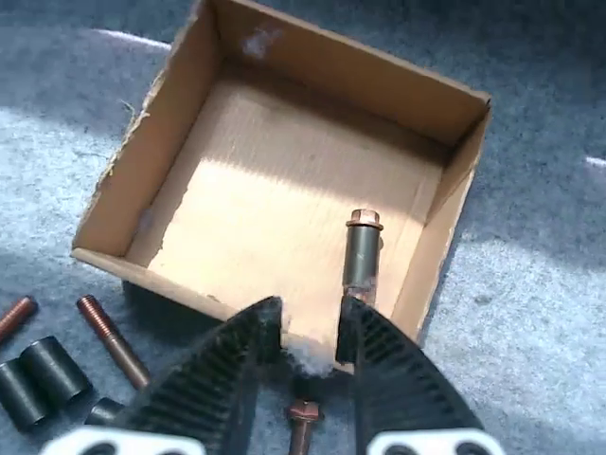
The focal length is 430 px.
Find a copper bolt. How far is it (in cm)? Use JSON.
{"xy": [118, 348], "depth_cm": 22.1}
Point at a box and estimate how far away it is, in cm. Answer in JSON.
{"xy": [276, 127], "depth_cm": 25.9}
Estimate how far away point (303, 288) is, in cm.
24.0
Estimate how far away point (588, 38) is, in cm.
28.7
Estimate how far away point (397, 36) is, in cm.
28.0
